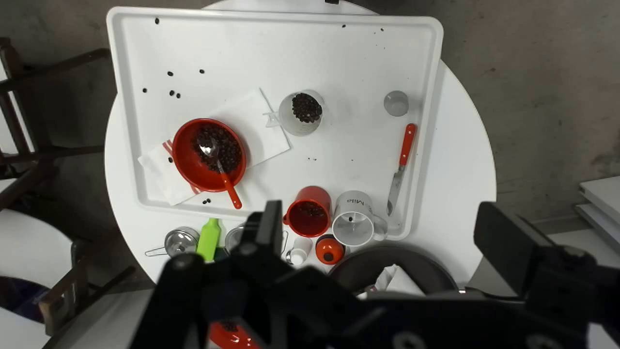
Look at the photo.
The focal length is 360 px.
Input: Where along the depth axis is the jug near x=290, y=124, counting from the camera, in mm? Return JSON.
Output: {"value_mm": 738}
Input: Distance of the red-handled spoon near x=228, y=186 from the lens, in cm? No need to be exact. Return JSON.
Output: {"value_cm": 76}
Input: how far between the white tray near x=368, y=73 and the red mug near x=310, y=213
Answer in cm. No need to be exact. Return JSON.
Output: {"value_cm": 32}
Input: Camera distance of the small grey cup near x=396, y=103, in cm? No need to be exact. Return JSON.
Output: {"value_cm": 67}
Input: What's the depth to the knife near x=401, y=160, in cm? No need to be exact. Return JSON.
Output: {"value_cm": 73}
